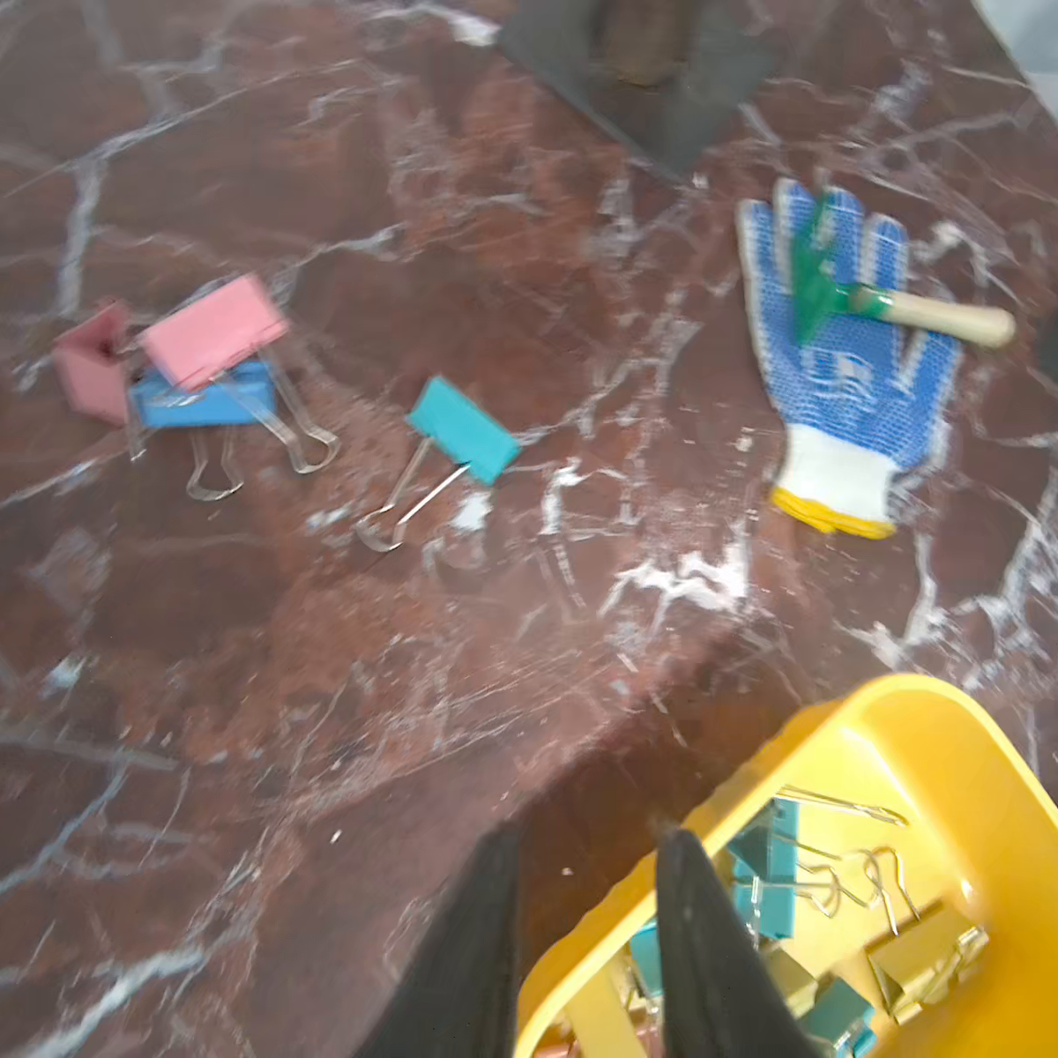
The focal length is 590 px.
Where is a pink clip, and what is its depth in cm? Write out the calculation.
Pixel: (210, 336)
Edge pixels: (159, 368), (269, 297)
Size in pixels = √((269 - 159)² + (368 - 297)²) = 131 px
Physical size ≈ 5.3 cm
Distance from the camera = focal length × physical size / size in pixels = 590 × 5.3 / 131 = 23.9 cm
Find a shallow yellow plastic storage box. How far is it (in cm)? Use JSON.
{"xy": [903, 747], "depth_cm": 29.5}
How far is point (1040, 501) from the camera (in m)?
0.376
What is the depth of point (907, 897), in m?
0.287
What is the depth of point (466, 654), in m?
0.274
